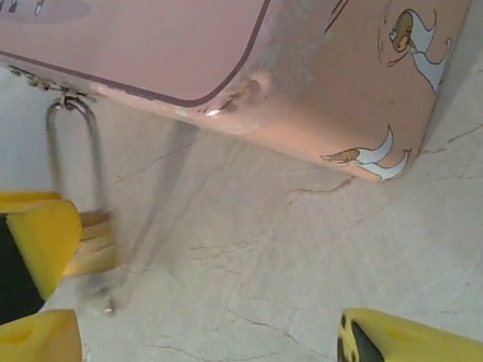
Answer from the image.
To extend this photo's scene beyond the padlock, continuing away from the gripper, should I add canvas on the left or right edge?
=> Left
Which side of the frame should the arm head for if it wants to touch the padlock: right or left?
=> Left
